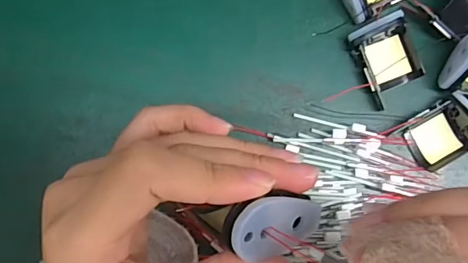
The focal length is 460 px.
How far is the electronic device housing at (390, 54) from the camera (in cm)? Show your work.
Edge pixels: (349, 34), (383, 109)
Physical size ≈ 5.1 cm
Size in the image = sqrt((383 - 349)^2 + (109 - 34)^2) = 82 px
Depth = focal length * physical size / size in the image = 460 * 5.1 / 82 = 28.6 cm
